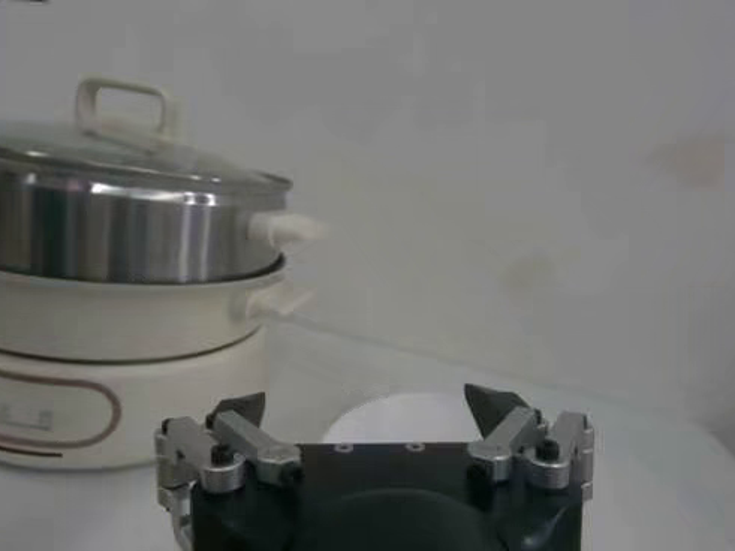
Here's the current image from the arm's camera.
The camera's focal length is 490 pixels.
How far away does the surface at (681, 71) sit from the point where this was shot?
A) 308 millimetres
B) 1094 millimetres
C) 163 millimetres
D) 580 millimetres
D

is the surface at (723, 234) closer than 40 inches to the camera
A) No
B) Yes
B

